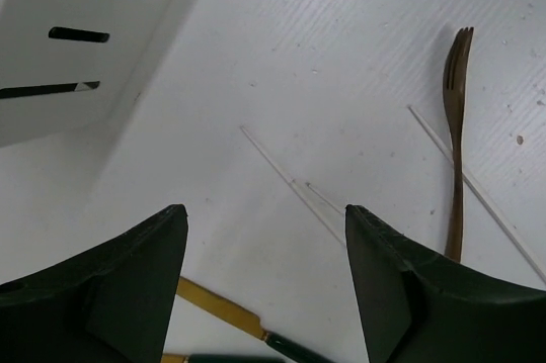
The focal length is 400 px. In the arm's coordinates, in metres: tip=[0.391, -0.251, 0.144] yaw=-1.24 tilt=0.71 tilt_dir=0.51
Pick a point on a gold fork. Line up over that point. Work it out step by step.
Gold fork: at (454, 79)
Going straight down, the gripper lands at: (297, 159)
Offset right in the picture ≈ 0.097 m
Offset up in the picture ≈ 0.051 m
Picture right, in the arm's axes = (cos(yaw), sin(yaw)) = (cos(-1.24), sin(-1.24)) = (0.325, -0.946)
Picture up, in the arm's axes = (-sin(yaw), cos(yaw)) = (0.946, 0.325)
Move = offset right × picture right + offset up × picture up = 0.097 × (0.325, -0.946) + 0.051 × (0.946, 0.325) = (0.080, -0.075) m
Goal = tip + move = (0.391, -0.251) + (0.080, -0.075) = (0.471, -0.326) m
Length of the move = √(0.080² + (-0.075)²) = 0.110 m
Already lined up (within 0.02 m)? 0.110 ≥ 0.02, so no
